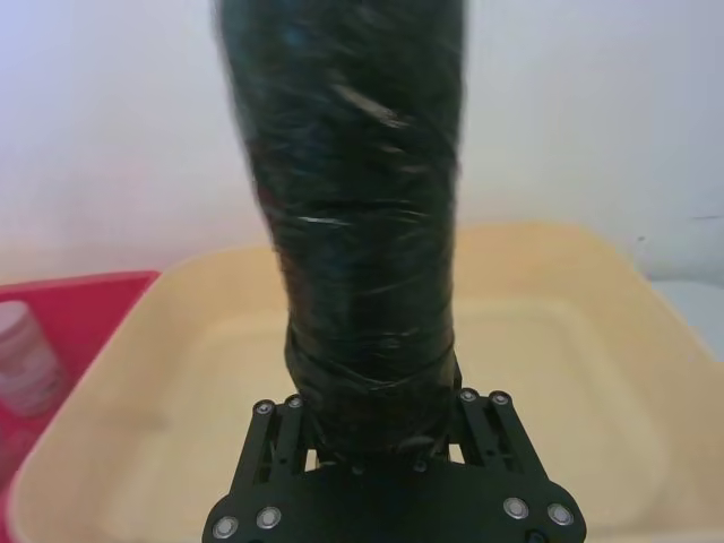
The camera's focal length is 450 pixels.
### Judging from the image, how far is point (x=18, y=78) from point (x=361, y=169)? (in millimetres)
422

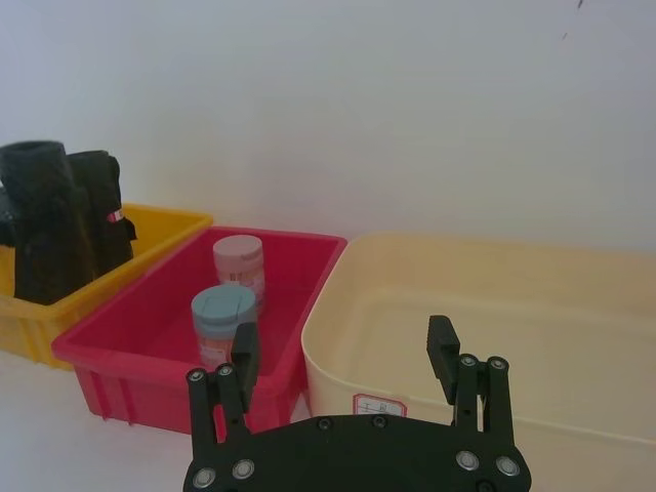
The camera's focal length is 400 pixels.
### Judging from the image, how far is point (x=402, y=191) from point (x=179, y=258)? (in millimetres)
265

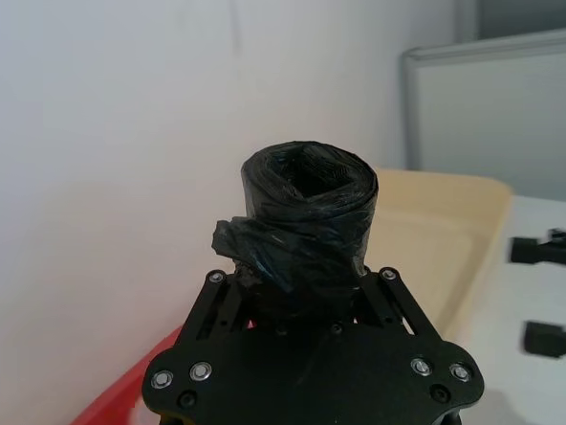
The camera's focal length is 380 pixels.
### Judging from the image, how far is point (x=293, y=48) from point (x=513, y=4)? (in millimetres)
621

